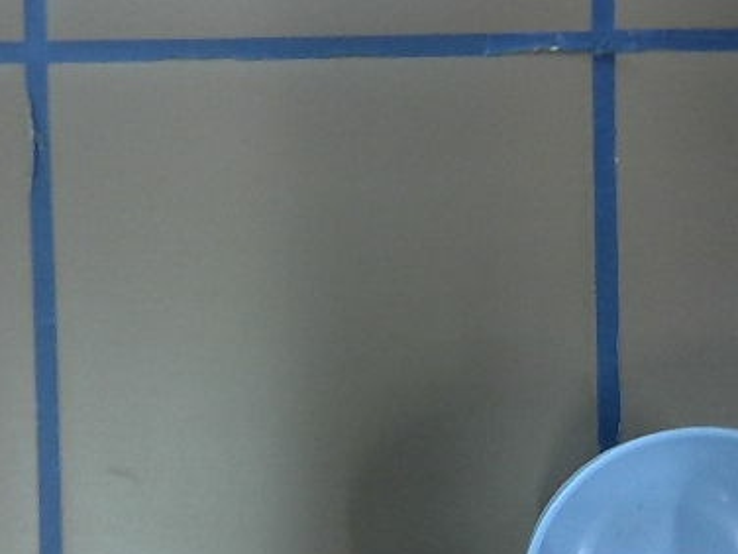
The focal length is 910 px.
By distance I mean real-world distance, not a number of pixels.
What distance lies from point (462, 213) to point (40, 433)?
0.207 meters

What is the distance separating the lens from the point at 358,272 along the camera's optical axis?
39.6cm

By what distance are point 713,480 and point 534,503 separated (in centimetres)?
7.4

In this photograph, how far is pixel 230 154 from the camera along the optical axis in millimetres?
398

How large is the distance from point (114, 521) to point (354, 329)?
13.4cm

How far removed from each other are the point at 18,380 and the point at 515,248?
0.224 meters

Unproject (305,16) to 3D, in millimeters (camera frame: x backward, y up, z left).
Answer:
(-401, 113, 28)

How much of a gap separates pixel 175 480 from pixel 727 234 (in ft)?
0.858

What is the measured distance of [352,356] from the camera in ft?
1.294

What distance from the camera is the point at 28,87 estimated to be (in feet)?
1.304

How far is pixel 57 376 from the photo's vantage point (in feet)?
1.285

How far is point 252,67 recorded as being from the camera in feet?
1.311

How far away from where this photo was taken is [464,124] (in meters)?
0.400

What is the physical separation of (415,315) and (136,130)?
146mm

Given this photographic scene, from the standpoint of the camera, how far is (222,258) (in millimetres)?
395

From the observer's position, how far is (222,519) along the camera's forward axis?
0.390m

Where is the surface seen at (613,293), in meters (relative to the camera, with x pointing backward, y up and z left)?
(-0.398, -0.007, -0.105)

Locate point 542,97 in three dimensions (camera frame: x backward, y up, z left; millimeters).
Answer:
(-401, 78, -75)
